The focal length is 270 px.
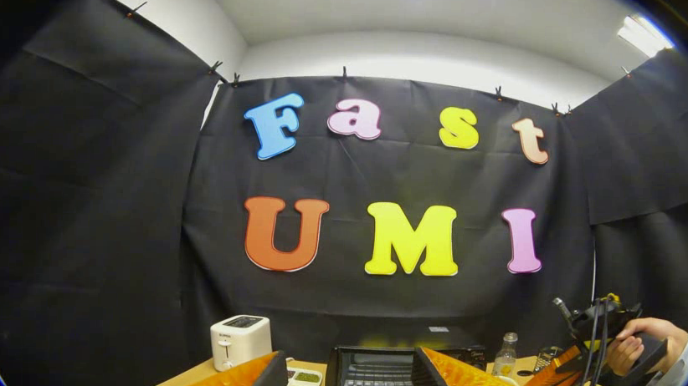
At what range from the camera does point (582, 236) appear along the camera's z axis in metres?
0.785

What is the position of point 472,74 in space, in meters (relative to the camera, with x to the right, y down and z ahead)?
(0.717, -0.822, 1.293)

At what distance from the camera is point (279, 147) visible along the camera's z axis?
1011 millimetres

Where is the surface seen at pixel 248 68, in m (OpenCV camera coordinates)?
(-0.597, -0.919, 1.453)

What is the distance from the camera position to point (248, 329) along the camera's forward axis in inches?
20.68

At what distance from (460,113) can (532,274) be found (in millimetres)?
808

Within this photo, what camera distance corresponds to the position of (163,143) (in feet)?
2.530

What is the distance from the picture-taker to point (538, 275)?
74.5 centimetres

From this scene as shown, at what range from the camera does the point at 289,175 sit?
965 mm

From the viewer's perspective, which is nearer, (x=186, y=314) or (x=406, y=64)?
(x=186, y=314)

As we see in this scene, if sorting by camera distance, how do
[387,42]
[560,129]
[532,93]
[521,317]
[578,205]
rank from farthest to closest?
1. [387,42]
2. [532,93]
3. [560,129]
4. [578,205]
5. [521,317]

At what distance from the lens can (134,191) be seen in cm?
64.3

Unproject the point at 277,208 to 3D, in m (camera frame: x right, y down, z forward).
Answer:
(-0.230, 0.056, 0.905)

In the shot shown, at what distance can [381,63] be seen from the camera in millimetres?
1363

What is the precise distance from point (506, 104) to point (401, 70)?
588 mm

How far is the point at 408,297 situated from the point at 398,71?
4.162 ft

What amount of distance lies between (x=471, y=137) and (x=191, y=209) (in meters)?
1.138

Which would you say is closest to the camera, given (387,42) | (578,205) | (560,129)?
(578,205)

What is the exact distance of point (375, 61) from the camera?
137.5 centimetres

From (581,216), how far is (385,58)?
137.1cm

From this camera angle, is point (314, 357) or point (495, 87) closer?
point (314, 357)

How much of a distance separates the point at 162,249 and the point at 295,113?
774 mm

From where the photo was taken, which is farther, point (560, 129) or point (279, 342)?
point (560, 129)
